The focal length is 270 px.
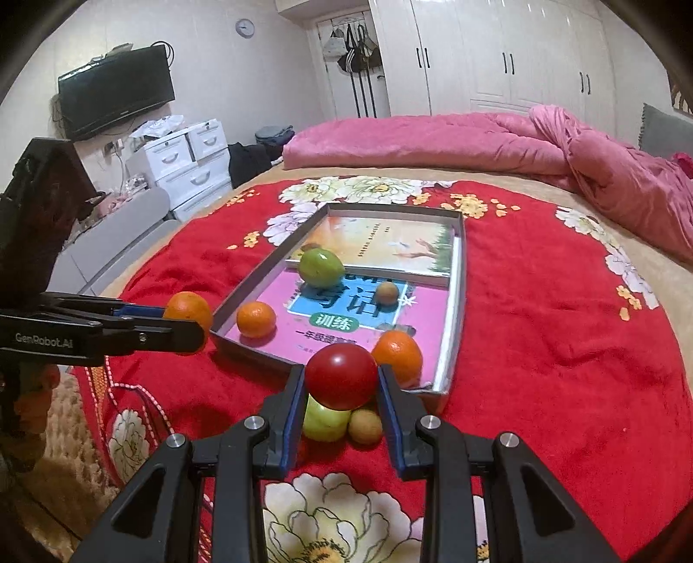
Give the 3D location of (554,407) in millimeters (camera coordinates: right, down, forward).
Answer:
(164, 82, 147)

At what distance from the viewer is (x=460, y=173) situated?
58.6 centimetres

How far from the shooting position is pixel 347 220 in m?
0.41

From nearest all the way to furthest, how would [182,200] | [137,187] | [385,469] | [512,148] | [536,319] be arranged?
[385,469] < [536,319] < [512,148] < [137,187] < [182,200]

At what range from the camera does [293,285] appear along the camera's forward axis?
0.31 m

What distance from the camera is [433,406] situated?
16.4 cm

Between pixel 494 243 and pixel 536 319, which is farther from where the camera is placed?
pixel 494 243

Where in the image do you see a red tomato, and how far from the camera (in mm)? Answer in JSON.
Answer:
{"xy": [341, 376], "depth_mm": 101}

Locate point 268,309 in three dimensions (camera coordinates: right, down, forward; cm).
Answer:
(-7.3, 0.6, 24.9)

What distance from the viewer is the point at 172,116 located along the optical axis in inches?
38.72

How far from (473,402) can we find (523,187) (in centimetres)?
58.2

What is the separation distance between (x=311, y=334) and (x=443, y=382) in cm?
12.9

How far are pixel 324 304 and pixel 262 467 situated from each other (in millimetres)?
221

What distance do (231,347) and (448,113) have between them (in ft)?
8.87

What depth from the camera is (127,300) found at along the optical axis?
332 mm

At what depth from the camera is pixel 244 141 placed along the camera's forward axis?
1875 mm

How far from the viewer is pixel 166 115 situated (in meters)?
1.12

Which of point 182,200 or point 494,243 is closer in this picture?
point 494,243
